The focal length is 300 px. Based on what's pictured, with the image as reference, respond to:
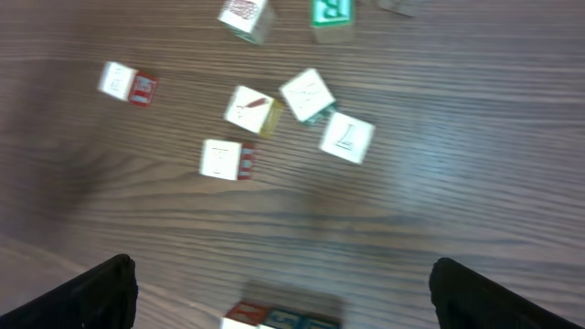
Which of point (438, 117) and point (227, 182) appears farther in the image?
point (227, 182)

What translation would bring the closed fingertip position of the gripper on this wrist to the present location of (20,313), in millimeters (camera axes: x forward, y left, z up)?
(-36, 53, 5)

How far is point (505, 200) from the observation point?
0.682 feet

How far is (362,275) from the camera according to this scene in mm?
232

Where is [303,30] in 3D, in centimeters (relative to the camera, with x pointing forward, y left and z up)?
(25.4, -1.1, 11.4)

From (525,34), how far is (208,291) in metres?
0.324

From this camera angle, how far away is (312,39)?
0.251m

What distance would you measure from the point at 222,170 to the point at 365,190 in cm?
11.4

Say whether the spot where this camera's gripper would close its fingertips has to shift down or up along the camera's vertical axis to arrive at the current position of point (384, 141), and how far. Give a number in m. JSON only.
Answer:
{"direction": "up", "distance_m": 0.052}

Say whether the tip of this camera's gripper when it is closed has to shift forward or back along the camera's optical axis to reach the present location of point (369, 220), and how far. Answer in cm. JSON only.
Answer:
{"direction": "forward", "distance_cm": 13.8}

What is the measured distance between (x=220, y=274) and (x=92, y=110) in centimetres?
22.1

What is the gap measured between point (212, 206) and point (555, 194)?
0.262 meters

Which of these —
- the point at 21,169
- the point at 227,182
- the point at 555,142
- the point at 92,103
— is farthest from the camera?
the point at 21,169

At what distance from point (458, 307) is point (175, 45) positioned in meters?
0.304

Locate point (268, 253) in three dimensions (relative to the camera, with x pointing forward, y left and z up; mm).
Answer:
(254, 19, -78)

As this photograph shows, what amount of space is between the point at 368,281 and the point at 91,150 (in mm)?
302

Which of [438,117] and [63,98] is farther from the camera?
[63,98]

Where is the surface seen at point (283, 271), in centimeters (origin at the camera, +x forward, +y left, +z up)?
(25.0, 0.5, -9.2)

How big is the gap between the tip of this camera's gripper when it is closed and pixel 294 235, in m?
0.156

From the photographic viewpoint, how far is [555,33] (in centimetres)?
20.4

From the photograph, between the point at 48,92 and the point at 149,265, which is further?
the point at 48,92

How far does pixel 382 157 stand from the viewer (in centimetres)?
23.2

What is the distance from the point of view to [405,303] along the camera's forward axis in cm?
22.3

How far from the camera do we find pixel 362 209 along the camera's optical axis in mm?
234

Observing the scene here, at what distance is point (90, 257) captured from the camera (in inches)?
12.05

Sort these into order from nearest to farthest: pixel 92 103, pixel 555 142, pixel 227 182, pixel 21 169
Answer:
pixel 555 142 → pixel 227 182 → pixel 92 103 → pixel 21 169

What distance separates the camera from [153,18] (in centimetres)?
29.7
